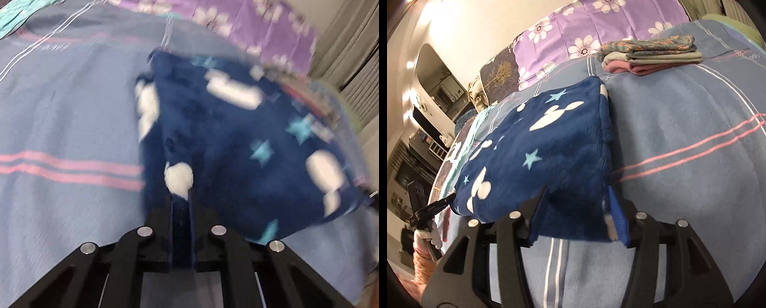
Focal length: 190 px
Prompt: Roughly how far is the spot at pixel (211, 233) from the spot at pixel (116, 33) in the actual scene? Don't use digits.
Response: Forty-seven centimetres.

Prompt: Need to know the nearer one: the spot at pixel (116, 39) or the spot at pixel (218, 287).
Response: The spot at pixel (218, 287).

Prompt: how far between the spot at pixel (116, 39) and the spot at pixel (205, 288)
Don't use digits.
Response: Forty-four centimetres.

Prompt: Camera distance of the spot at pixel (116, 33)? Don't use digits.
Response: Thirty-six centimetres.

